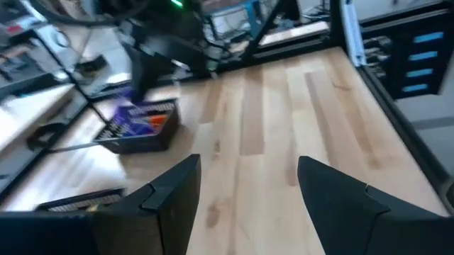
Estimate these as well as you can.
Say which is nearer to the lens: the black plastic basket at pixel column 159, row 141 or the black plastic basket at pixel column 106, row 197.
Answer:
The black plastic basket at pixel column 106, row 197.
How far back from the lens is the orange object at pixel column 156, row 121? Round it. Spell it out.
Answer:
Eighteen inches.
